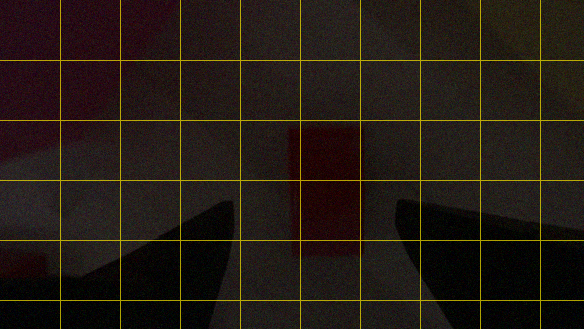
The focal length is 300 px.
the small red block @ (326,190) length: 2.4 inches
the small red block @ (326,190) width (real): 1.3 inches
